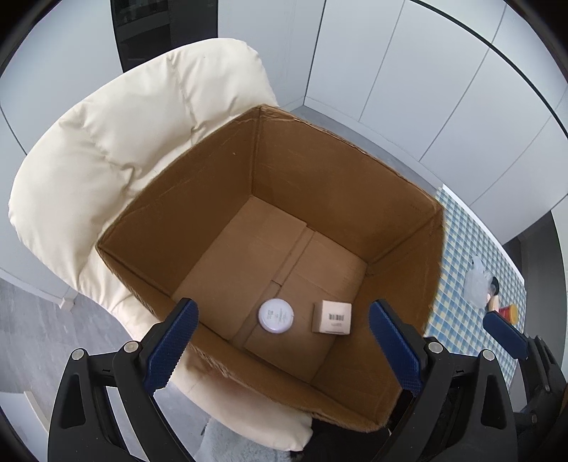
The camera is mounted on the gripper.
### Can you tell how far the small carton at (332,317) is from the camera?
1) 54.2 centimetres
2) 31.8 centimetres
2

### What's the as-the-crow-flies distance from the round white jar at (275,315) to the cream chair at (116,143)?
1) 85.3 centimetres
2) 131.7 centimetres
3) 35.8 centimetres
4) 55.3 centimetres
3

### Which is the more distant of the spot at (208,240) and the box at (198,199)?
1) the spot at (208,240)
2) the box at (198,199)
1

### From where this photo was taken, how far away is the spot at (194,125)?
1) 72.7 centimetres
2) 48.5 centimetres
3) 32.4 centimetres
3

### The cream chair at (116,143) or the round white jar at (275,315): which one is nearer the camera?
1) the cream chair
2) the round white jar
1

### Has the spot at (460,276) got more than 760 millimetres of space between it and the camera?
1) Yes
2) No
2

